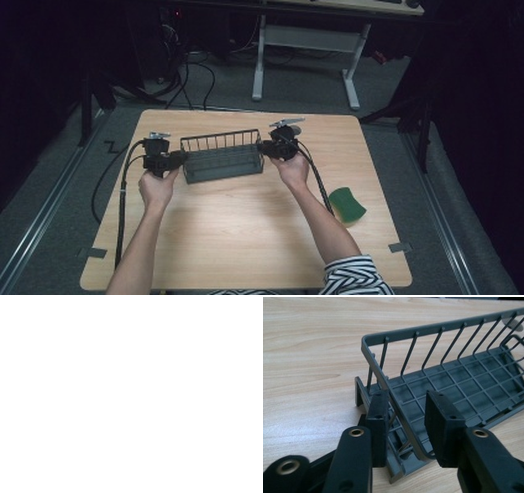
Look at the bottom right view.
distance the surface at x=474, y=454 and the surface at x=375, y=350
Report lengths in inches. A rough figure will do. Don't use digits.
=> nine inches
distance the surface at x=382, y=313 and the surface at x=432, y=309
Report lengths in inches. A rough figure will do. Don't use digits.
=> four inches
distance the surface at x=354, y=469 and the surface at x=379, y=453
Report lengths in inches. A rough figure will do. Don't use digits.
=> one inch
Which is nearer to the camera, would you say: the surface at x=382, y=313 or the surface at x=354, y=469?
=> the surface at x=354, y=469
The surface at x=432, y=309 or the surface at x=296, y=320: which one is farther away from the camera?
=> the surface at x=432, y=309
